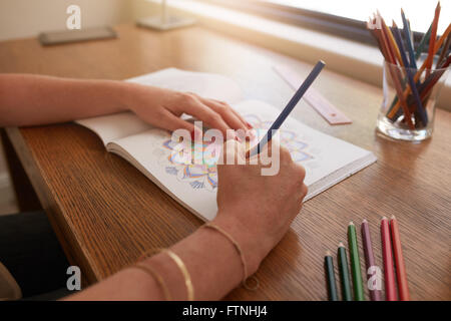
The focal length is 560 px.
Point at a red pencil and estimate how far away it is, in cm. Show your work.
Pixel: (399, 262)
Edge pixels: (392, 216), (405, 300)
Apparent size = √((405 − 392)² + (300 − 216)²) = 85 px
Real size ≈ 8.4 cm
Depth = focal length × real size ÷ apparent size = 560 × 8.4 ÷ 85 = 55.3 cm
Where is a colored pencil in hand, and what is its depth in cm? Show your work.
Pixel: (289, 107)
Edge pixels: (252, 155), (323, 61)
Apparent size = √((323 − 252)² + (155 − 61)²) = 118 px
Real size ≈ 13.1 cm
Depth = focal length × real size ÷ apparent size = 560 × 13.1 ÷ 118 = 62.2 cm
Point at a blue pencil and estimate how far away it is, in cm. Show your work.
Pixel: (410, 76)
Edge pixels: (394, 25), (425, 124)
Apparent size = √((425 − 394)² + (124 − 25)²) = 104 px
Real size ≈ 14.3 cm
Depth = focal length × real size ÷ apparent size = 560 × 14.3 ÷ 104 = 77.0 cm
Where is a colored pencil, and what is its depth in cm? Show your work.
Pixel: (392, 72)
Edge pixels: (378, 13), (411, 128)
Apparent size = √((411 − 378)² + (128 − 13)²) = 120 px
Real size ≈ 15.9 cm
Depth = focal length × real size ÷ apparent size = 560 × 15.9 ÷ 120 = 74.2 cm
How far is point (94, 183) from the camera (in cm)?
68.7
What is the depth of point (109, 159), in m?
0.734
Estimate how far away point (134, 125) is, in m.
0.798
